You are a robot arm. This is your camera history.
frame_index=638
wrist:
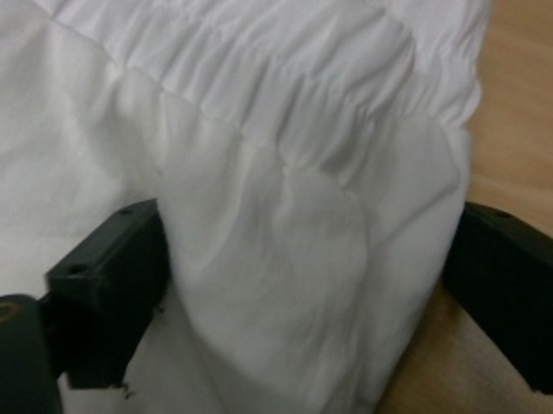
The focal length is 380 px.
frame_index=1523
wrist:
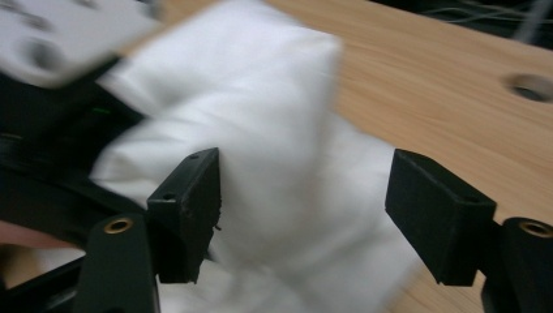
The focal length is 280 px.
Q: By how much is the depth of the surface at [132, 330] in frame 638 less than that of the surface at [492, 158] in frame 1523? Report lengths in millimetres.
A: 154
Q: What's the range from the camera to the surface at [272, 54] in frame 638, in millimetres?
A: 105
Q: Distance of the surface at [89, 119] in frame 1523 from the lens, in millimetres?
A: 119
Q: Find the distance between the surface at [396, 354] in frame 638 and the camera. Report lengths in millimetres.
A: 83
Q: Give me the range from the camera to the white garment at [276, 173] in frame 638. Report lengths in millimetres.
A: 94
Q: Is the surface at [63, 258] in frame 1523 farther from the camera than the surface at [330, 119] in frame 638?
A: Yes
